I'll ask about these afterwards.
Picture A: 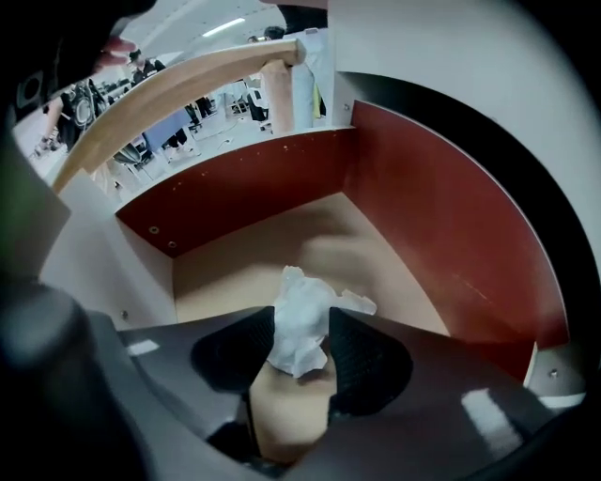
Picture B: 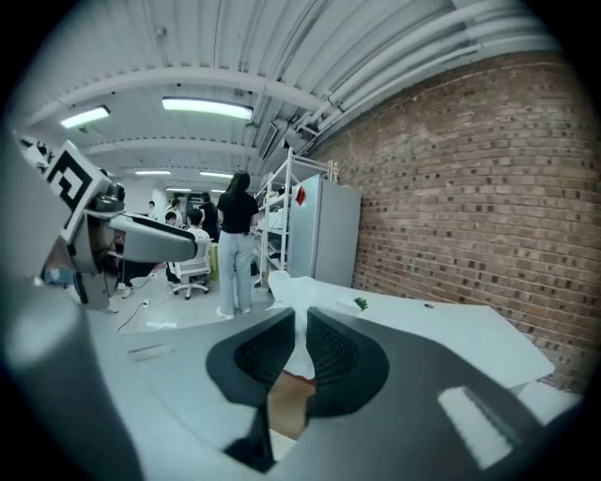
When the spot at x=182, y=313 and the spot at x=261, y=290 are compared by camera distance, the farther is the spot at x=261, y=290.
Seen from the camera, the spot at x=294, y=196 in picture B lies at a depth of 147.2 cm.
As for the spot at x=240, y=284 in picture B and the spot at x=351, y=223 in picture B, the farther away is the spot at x=240, y=284 in picture B.
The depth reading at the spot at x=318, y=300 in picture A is 10.6 cm.
